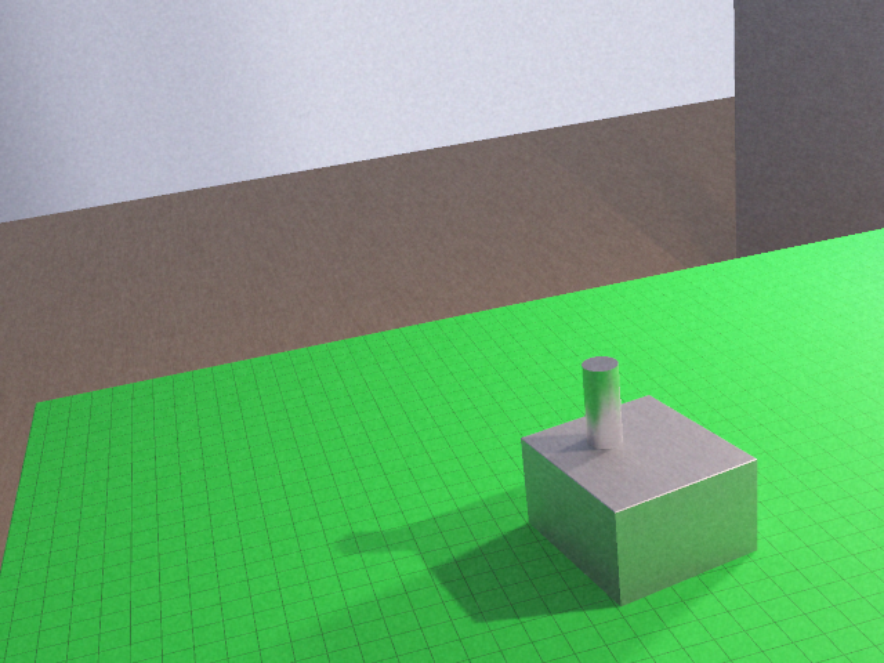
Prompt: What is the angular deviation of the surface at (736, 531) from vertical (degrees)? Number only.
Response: 0

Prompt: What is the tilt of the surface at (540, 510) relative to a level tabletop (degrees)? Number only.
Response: 90

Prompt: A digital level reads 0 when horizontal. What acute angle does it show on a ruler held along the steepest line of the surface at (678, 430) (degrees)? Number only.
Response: 0

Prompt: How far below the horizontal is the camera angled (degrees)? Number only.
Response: 22

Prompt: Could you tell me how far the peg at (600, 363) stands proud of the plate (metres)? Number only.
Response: 0.06

